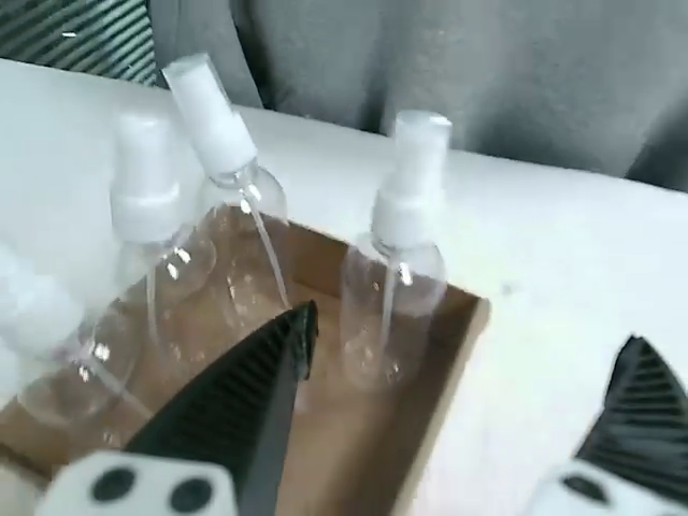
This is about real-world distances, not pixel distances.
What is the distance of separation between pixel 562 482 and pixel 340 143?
332 mm

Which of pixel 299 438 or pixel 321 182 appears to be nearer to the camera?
pixel 299 438

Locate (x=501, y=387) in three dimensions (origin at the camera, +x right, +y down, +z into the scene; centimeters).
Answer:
(7.6, 6.7, 25.3)

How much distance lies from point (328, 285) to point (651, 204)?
24.6 centimetres

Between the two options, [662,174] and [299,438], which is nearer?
[299,438]

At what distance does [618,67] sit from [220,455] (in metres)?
0.309

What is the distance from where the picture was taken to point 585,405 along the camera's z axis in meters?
0.249

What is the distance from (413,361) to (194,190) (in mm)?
198

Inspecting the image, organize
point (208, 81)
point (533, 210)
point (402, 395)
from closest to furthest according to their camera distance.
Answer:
point (208, 81)
point (402, 395)
point (533, 210)

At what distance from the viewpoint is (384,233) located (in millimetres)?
174

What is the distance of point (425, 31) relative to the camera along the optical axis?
11.76 inches

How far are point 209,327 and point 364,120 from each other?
20.1cm

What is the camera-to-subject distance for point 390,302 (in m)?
0.195

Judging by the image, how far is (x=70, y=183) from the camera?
332 mm

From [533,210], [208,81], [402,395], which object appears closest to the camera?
[208,81]

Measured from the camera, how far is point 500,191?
34.9 centimetres

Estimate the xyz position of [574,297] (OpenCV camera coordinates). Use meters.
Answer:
(0.132, 0.023, 0.293)

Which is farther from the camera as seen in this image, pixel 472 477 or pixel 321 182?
pixel 321 182

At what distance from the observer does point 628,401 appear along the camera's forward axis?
9.1 centimetres

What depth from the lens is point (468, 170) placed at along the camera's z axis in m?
0.363

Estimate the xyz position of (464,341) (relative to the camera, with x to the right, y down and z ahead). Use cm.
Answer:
(4.8, 3.6, 20.9)

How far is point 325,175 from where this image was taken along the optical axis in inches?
13.95

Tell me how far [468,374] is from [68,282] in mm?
231
